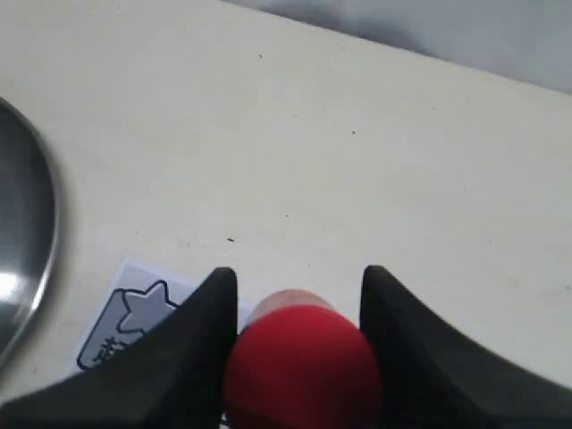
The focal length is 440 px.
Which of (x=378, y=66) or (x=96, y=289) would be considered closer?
(x=96, y=289)

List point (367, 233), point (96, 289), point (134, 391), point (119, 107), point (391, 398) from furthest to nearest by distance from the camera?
point (119, 107), point (367, 233), point (96, 289), point (391, 398), point (134, 391)

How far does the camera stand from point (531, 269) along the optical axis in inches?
11.77

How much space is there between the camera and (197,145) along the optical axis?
0.319 m

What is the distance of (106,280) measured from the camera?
0.914 ft

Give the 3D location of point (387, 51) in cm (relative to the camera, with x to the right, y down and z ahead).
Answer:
(8.4, -12.0, 36.3)

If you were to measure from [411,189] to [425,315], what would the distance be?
0.779ft

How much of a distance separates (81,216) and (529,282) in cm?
30.0

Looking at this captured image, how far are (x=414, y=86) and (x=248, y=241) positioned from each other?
183mm

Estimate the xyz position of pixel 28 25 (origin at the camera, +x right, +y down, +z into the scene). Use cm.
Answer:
(-20.4, -13.7, 35.3)

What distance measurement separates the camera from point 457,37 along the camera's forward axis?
359mm

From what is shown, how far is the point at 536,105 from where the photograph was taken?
353 mm

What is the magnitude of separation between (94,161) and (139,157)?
31mm

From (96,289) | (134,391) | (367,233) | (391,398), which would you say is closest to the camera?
(134,391)

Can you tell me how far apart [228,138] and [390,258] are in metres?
0.142

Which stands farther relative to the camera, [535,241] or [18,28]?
[18,28]

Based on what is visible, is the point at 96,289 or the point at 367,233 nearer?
the point at 96,289

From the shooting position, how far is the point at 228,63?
350mm

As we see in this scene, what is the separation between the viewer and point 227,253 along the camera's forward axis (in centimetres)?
28.9

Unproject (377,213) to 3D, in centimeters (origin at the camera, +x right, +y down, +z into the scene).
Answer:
(6.5, 1.1, 30.7)

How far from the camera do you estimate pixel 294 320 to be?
0.318 feet

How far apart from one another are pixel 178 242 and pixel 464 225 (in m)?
0.196

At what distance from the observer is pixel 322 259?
0.292 m
